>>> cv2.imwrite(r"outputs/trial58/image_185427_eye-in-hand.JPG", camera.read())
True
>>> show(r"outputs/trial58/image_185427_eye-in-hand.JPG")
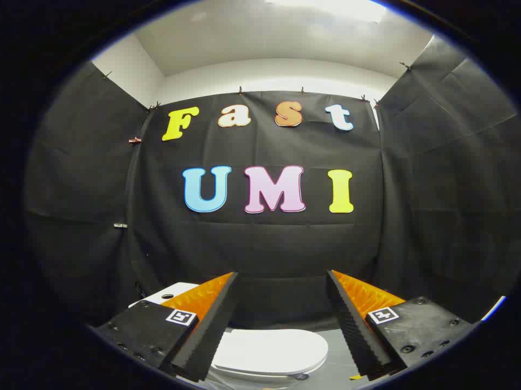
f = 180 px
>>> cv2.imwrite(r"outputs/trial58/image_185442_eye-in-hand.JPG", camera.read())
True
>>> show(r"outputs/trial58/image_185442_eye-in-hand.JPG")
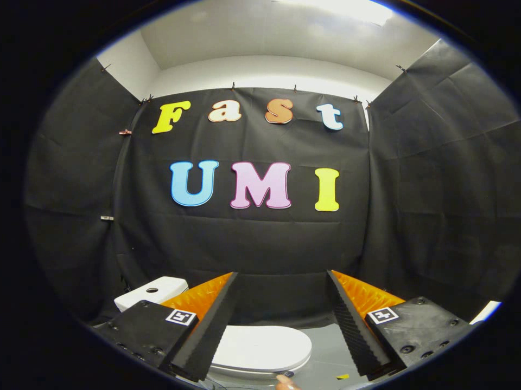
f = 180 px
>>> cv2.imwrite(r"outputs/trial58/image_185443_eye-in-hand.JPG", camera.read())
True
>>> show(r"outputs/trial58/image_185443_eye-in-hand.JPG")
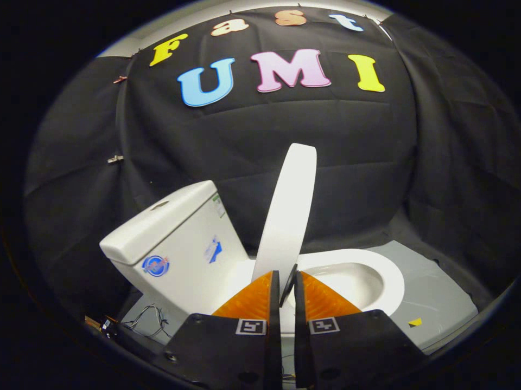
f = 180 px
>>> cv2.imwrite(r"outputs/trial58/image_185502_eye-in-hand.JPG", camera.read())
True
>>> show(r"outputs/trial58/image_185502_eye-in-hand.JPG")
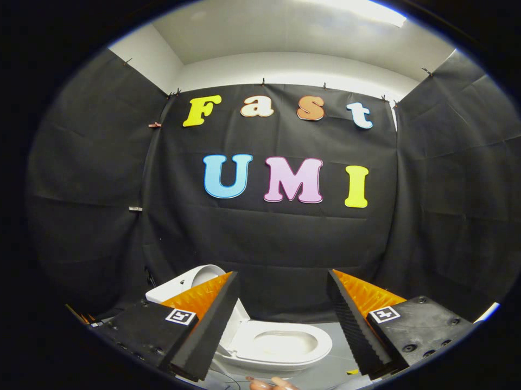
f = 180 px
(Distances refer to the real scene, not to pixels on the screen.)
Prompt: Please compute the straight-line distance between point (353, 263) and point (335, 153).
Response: Around 86.1 cm.

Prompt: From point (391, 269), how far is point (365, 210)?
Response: Estimated: 50.8 cm.

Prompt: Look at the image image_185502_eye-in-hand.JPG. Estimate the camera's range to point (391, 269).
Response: Estimated at 83.1 cm.

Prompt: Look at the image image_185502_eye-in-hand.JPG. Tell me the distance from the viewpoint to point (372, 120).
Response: 114.8 cm.

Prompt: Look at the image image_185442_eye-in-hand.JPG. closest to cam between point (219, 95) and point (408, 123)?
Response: Looks like point (408, 123).

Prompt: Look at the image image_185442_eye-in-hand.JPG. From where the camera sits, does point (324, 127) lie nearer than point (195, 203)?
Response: No

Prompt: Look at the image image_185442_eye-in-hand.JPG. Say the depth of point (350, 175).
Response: Its depth is about 110.1 cm.

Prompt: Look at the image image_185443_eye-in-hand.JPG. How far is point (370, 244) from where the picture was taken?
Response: Somewhere near 88.9 cm.

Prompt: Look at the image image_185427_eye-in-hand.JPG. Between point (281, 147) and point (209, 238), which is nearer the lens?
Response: Point (209, 238), it seems.

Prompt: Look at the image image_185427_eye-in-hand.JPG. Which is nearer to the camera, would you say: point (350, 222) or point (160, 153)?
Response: It looks like point (350, 222) is nearer.

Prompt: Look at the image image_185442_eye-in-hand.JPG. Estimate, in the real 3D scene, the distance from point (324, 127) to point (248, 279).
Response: Estimated: 132.5 cm.

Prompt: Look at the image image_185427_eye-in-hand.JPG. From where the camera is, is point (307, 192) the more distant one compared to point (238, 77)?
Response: No

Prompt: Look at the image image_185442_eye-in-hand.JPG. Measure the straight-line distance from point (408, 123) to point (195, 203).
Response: roughly 144.3 cm

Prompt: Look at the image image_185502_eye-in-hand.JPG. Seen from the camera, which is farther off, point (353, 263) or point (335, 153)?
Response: Point (335, 153) sits farther back.

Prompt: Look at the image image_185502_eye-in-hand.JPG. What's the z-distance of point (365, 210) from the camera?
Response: I'd estimate 99.4 cm.

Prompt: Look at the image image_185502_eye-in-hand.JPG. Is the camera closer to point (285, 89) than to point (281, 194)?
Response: No

